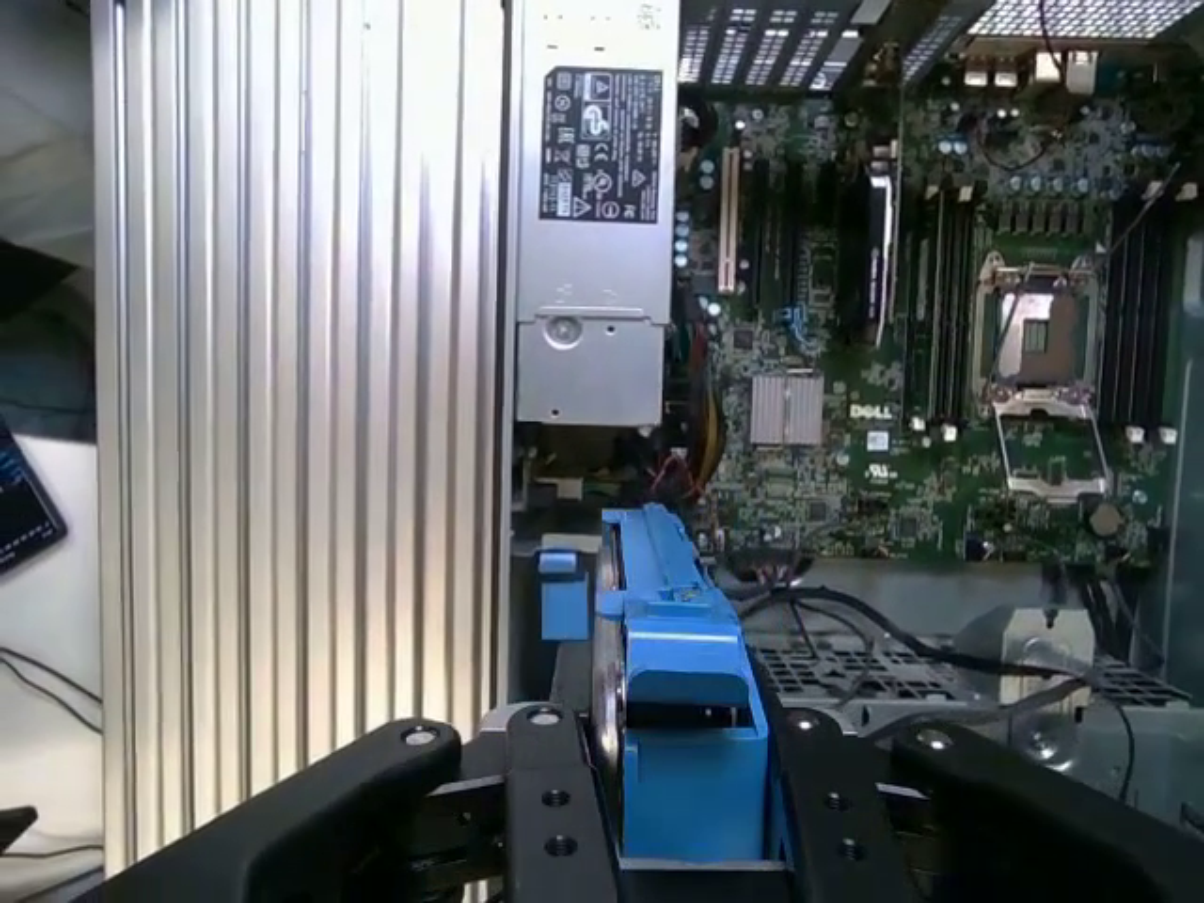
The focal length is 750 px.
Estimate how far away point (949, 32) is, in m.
0.38
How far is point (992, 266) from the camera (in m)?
0.46
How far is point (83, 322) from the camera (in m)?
0.95
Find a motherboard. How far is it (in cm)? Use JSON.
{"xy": [930, 309], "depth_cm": 45.7}
